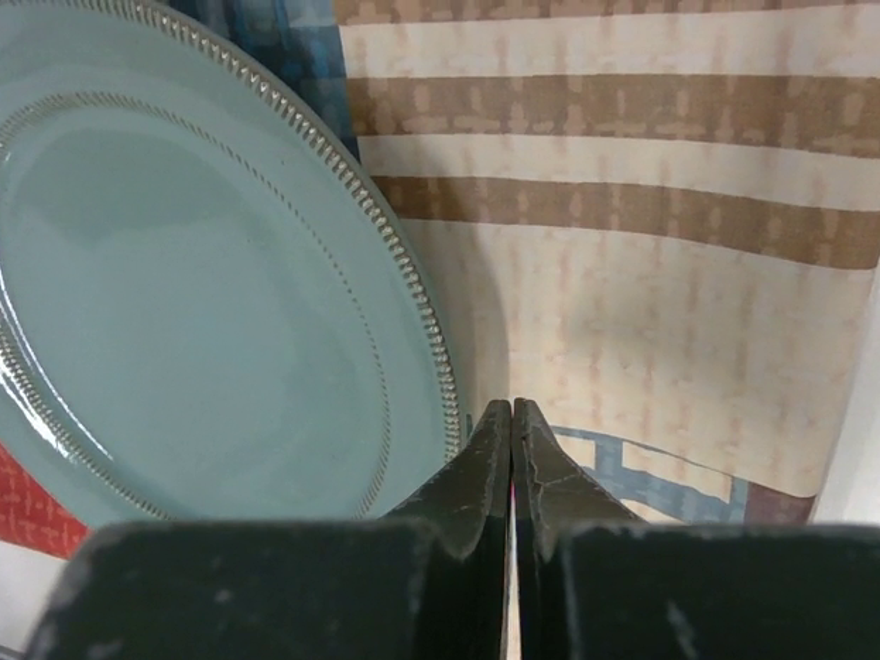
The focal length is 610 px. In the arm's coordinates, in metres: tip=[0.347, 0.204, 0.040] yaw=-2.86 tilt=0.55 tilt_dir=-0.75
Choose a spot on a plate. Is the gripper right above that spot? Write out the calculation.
Plate: pixel (182, 324)
Spot straight below the gripper: (543, 359)
Gap right in the picture ≈ -0.123 m
Gap up in the picture ≈ -0.002 m
Picture right, in the arm's axes = (cos(yaw), sin(yaw)) = (cos(-2.86), sin(-2.86)) = (-0.961, -0.278)
Picture up, in the arm's axes = (-sin(yaw), cos(yaw)) = (0.278, -0.961)
Move = gap right * picture right + gap up * picture up = -0.123 * (-0.961, -0.278) + (-0.002) * (0.278, -0.961) = (0.118, 0.036) m
New position = tip + move = (0.347, 0.204) + (0.118, 0.036) = (0.465, 0.240) m
Length of the move = sqrt(0.118^2 + 0.036^2) = 0.123 m
Lined up (within 0.02 m)? 0.123 >= 0.02, so no
